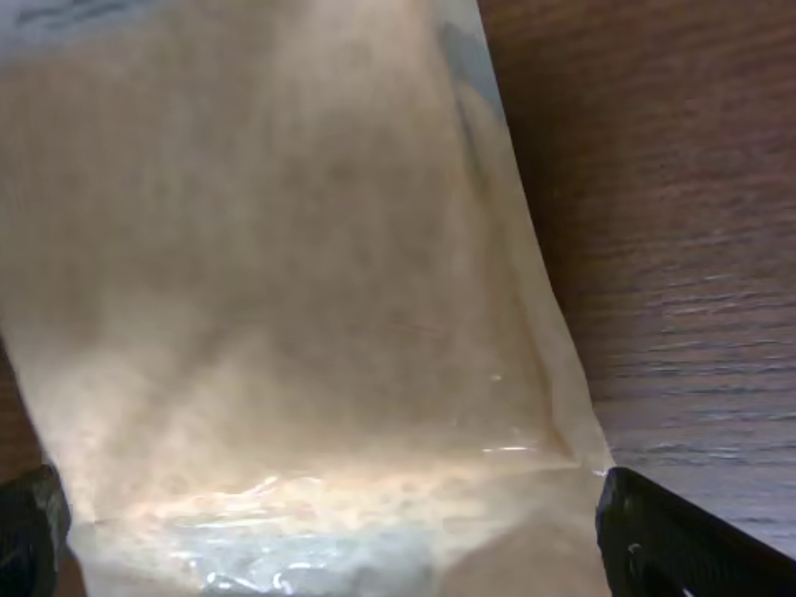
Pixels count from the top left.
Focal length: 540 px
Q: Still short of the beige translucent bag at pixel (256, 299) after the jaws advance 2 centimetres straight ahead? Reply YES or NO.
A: YES
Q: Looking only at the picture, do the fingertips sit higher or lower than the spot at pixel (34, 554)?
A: higher
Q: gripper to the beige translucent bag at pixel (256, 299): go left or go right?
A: left
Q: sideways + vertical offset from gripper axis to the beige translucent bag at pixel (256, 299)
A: left 1.7 centimetres and up 2.2 centimetres
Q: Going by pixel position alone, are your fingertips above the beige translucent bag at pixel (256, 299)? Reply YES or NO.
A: NO
